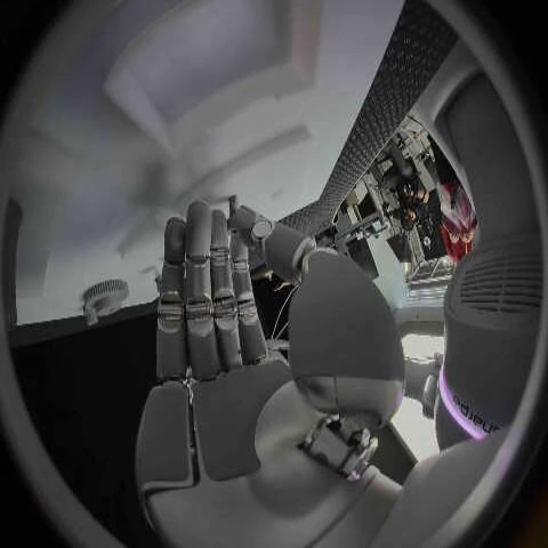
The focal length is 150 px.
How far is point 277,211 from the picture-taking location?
218 mm

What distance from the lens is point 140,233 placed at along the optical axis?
0.10m

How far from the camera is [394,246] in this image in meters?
2.25

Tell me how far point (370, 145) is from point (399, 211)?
277.8 centimetres

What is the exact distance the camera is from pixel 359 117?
104mm

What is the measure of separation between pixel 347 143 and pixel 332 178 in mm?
74

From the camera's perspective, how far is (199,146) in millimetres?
70

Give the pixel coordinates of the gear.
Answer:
[104, 297]

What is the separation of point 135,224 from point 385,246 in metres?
3.77

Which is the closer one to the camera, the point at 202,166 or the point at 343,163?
the point at 202,166

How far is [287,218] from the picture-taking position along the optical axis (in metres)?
0.28

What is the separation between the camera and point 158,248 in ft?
0.43

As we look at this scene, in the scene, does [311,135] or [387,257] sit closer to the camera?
[311,135]

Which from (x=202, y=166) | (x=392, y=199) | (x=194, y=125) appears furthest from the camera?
(x=392, y=199)

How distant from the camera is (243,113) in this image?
64mm

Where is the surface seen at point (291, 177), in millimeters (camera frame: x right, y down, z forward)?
(22, -79, 147)

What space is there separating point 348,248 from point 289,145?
130.1cm

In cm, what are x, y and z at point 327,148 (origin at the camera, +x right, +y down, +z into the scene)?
(5.6, -9.9, 12.7)
